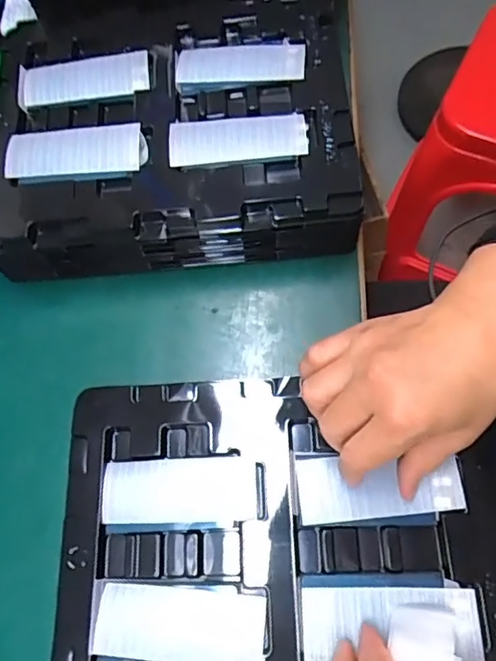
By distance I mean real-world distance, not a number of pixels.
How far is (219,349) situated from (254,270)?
0.230ft

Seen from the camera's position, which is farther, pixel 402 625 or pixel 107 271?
pixel 107 271

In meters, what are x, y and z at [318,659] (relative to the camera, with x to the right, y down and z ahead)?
(0.040, 0.188, 0.305)

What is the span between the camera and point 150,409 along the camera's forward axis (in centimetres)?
36.5

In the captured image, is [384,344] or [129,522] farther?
[129,522]

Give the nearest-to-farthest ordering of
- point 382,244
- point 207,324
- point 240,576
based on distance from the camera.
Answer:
point 240,576 < point 207,324 < point 382,244

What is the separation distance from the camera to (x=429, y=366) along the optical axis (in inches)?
10.84

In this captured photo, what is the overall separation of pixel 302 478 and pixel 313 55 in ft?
1.050

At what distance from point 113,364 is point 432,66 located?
1232 mm

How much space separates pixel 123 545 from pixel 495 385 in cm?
24.2

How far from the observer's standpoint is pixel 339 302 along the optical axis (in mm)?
402

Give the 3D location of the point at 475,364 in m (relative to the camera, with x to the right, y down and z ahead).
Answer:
(0.118, 0.017, 0.275)

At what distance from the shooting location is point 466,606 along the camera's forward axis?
1.004 ft

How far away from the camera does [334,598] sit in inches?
12.40

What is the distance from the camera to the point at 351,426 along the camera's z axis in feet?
0.961

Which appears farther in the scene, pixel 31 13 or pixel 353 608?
pixel 31 13

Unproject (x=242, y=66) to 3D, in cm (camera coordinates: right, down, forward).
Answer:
(-0.5, -20.7, 41.7)

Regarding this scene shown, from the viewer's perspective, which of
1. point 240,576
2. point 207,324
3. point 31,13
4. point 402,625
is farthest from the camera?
point 31,13

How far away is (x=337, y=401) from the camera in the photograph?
0.985 ft

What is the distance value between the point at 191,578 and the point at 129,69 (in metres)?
0.377

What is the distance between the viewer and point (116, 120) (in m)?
0.408

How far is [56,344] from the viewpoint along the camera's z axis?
0.397 meters

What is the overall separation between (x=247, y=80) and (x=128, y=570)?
0.359m
